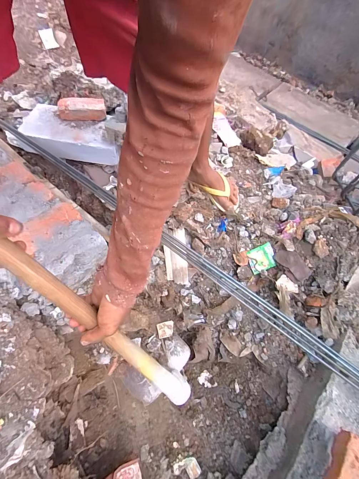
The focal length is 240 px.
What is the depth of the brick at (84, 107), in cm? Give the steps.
Edge pixels: (57, 109), (106, 109)
Physical size ≈ 17.2 cm
Size in the image = 106 − 57 = 49 px
Distance = focal length × physical size / size in the image = 240 × 17.2 / 49 = 84.2 cm
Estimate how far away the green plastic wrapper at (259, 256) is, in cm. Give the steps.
Edge pixels: (249, 264), (274, 253)
Physical size ≈ 8.8 cm
Size in the image = √((274 − 249)² + (264 − 253)²) = 27 px
Distance = focal length × physical size / size in the image = 240 × 8.8 / 27 = 78.2 cm
